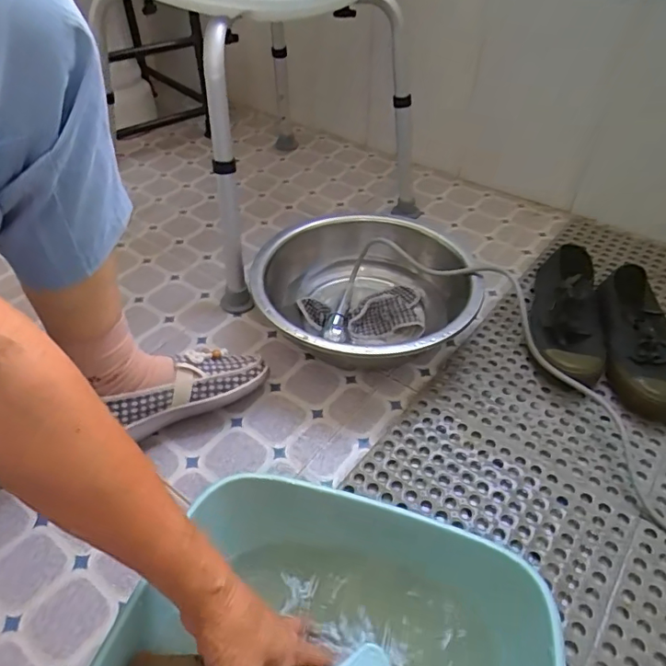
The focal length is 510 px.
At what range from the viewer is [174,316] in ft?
2.692

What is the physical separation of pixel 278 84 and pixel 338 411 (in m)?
0.887

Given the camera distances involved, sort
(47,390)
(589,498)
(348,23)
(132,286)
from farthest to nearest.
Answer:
(348,23)
(132,286)
(589,498)
(47,390)

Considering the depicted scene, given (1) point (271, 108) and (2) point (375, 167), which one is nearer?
(2) point (375, 167)

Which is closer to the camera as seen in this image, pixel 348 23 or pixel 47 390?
pixel 47 390

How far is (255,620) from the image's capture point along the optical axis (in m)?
0.370

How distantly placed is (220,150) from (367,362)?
359 mm

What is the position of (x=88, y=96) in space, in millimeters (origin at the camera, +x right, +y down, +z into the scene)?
(-193, -187, 406)

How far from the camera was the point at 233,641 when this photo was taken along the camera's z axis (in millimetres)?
358

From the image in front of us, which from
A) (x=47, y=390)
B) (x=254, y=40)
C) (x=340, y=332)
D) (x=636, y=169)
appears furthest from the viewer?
(x=636, y=169)

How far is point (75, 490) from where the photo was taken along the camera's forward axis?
0.312m

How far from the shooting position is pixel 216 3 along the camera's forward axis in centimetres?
65.1

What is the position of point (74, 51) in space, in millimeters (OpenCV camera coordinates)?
(-193, -209, 381)

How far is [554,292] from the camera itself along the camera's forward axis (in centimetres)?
75.3

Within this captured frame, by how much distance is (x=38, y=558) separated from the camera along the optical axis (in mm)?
541

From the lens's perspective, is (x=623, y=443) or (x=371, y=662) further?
(x=623, y=443)

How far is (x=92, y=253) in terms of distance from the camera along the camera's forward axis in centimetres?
47.5

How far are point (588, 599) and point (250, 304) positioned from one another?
0.593m

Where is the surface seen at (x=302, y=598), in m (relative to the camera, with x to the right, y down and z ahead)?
(-0.027, 0.237, 0.457)

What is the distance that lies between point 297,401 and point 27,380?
42.7 centimetres

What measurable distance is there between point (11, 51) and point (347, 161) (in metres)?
0.978

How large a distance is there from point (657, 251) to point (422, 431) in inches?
25.55

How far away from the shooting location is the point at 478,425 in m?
0.661
